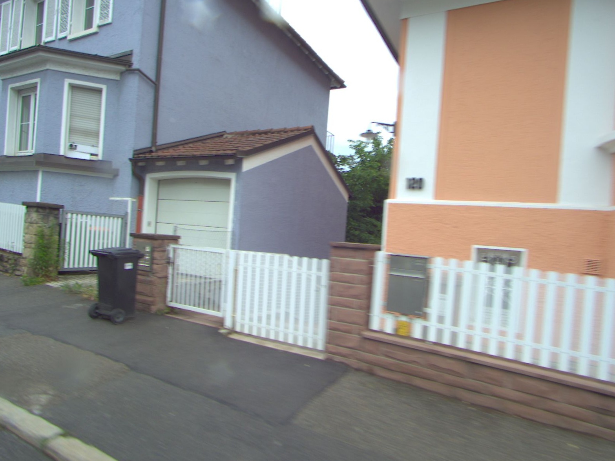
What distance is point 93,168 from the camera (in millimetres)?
8711

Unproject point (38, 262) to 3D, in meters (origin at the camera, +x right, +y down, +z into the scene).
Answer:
(-4.86, 0.56, 6.87)

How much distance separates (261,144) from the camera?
28.3 ft

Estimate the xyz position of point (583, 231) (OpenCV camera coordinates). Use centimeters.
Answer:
(339, 1, 483)

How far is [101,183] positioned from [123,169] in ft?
2.03

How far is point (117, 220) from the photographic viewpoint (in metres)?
8.38

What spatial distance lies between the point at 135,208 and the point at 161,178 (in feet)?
2.83

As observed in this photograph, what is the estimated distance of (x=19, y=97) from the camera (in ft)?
31.2

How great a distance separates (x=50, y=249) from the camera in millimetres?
7015

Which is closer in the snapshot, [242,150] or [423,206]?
[423,206]

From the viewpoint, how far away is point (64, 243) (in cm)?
735

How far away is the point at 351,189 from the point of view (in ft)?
48.2

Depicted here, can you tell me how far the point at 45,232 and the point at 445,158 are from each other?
6.99 metres

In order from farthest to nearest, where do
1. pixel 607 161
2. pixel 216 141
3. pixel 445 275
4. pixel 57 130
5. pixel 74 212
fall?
pixel 216 141, pixel 57 130, pixel 74 212, pixel 607 161, pixel 445 275

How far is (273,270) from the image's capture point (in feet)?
15.6

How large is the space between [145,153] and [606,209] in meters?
8.54

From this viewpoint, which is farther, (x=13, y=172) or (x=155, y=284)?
(x=13, y=172)

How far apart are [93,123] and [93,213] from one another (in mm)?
2480

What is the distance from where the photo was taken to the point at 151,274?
5466mm

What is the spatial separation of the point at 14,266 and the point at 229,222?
4066 millimetres

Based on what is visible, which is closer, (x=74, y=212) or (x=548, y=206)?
(x=548, y=206)

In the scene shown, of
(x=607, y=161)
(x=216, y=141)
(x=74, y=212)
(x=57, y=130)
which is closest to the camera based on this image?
(x=607, y=161)

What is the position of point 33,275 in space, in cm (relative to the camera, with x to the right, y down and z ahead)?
(-496, 79, 689)
